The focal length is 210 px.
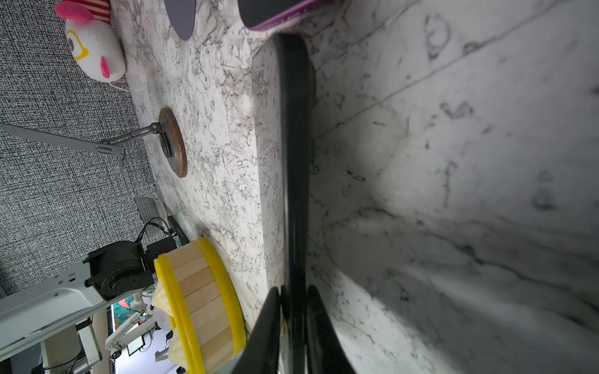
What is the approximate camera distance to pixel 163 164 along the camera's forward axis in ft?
1.431

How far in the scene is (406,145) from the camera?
0.221ft

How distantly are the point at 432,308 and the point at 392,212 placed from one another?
0.034 metres

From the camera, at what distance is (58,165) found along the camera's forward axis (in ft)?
1.761

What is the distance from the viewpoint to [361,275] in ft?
0.313

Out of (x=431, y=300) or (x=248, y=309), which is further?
(x=248, y=309)

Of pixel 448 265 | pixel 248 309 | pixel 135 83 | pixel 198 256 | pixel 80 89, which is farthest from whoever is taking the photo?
pixel 80 89

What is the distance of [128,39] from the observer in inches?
14.94

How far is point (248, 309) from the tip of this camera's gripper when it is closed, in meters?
0.176

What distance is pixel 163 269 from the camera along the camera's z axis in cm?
25.3

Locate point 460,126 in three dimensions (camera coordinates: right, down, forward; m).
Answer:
(0.045, -0.013, 0.056)

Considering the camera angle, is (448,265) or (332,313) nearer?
(448,265)

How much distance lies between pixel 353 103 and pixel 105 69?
0.543 meters

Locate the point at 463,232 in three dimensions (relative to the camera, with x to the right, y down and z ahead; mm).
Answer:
(51, 15, 61)

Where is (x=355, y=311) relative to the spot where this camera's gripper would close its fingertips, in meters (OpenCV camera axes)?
(0.033, 0.011, 0.010)

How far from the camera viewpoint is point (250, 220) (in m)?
0.174

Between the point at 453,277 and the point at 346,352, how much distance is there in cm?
8.3

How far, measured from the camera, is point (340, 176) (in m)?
0.089

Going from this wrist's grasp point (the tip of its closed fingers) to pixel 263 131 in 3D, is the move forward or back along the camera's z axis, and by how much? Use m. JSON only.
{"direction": "forward", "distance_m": 0.028}

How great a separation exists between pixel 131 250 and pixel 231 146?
0.372m

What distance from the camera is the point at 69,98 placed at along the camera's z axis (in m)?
0.525

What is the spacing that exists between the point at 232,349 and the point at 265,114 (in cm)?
27.6

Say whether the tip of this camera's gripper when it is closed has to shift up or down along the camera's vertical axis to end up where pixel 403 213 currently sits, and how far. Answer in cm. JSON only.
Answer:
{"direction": "up", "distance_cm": 3.9}

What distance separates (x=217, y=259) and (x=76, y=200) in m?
0.580

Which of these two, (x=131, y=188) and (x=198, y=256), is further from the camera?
(x=131, y=188)

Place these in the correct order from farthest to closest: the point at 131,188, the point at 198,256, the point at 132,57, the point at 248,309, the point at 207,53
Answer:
the point at 131,188 > the point at 132,57 > the point at 198,256 > the point at 248,309 > the point at 207,53

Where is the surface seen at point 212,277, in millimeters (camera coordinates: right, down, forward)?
(-97, 113, 258)
